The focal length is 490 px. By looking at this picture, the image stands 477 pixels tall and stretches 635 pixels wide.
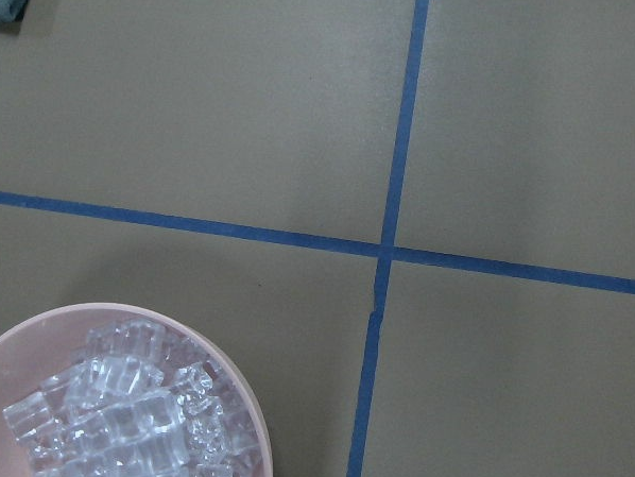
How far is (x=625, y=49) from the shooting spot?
361 mm

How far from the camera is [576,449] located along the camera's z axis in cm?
33.3

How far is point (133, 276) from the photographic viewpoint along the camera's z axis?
38.2 cm

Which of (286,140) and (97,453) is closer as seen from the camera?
(97,453)

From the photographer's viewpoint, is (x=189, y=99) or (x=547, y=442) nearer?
(x=547, y=442)

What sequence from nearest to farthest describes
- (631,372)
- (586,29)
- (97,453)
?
(97,453)
(631,372)
(586,29)

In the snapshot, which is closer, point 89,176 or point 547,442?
point 547,442

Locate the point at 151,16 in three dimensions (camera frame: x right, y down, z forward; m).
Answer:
(-0.137, -0.183, 0.407)

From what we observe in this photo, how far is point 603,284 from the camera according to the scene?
0.34 meters

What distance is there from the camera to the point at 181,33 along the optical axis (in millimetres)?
402

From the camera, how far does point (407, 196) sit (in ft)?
1.20

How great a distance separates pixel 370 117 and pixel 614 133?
17.9cm

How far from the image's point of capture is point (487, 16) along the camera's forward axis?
0.38 metres

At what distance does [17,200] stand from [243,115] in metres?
0.20

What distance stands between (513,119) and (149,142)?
11.09 inches

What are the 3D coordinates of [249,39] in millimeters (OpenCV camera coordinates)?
(-55, -159, 395)

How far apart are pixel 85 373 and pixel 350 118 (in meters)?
0.26

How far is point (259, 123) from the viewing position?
38.5 centimetres

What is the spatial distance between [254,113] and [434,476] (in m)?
0.30

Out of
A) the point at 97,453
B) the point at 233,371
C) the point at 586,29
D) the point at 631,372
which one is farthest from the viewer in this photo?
the point at 586,29

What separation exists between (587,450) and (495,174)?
20.3 cm

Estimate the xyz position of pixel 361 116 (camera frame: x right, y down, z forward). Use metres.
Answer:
(0.034, -0.094, 0.377)

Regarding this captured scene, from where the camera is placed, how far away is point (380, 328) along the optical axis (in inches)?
14.06
